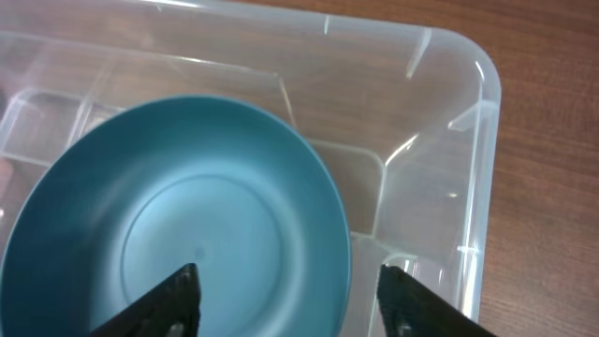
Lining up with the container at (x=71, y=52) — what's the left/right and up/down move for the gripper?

228 millimeters to the left, 50 millimeters up

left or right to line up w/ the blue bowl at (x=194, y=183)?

Left

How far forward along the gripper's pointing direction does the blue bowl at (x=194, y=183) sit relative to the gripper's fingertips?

142 millimeters

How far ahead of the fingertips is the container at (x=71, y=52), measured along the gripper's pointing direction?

249 millimeters

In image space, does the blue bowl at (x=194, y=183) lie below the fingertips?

No

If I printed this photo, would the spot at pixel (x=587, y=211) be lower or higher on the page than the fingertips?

Higher

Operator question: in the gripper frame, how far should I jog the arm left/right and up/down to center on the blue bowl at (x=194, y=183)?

83 millimeters to the left, 41 millimeters down

